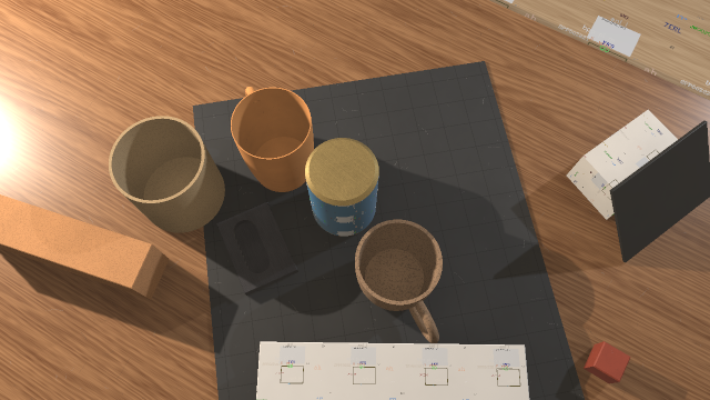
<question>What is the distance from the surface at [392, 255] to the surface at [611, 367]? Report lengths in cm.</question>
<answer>25.3</answer>
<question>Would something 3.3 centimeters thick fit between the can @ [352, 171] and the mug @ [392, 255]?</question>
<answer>no</answer>
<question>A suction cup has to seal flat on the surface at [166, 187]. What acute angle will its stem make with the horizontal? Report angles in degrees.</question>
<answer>90</answer>
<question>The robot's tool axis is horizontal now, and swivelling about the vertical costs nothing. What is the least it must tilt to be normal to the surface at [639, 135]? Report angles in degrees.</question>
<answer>90</answer>
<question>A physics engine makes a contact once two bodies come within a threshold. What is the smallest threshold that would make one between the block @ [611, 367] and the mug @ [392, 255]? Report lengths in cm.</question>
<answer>16.0</answer>
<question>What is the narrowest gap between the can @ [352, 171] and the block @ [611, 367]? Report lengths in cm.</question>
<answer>27.6</answer>
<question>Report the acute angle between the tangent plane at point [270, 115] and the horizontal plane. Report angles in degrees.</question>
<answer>87</answer>
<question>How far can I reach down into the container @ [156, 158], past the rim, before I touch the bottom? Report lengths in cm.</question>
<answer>9.6</answer>
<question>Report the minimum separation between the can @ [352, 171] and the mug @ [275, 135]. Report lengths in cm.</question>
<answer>1.3</answer>
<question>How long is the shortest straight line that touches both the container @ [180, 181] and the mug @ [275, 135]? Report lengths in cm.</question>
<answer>3.1</answer>
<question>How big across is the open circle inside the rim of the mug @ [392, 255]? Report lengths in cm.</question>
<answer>8.0</answer>
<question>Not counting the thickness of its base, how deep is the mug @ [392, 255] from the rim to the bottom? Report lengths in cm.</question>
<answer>7.2</answer>
